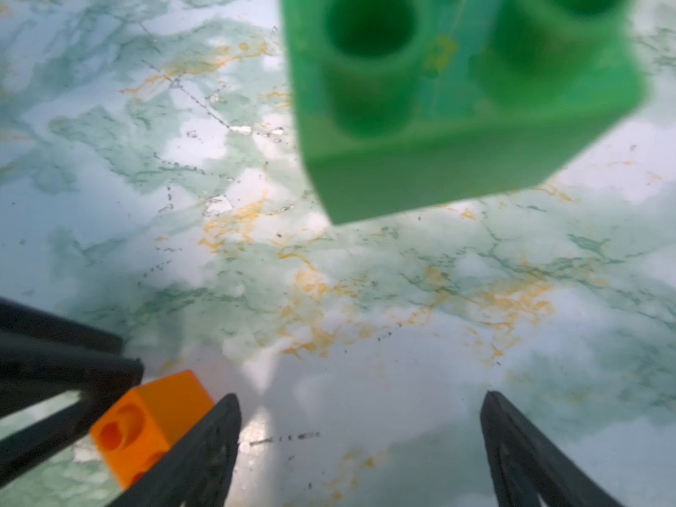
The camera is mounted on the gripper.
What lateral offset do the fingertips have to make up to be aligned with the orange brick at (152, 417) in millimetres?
Left by 62 mm
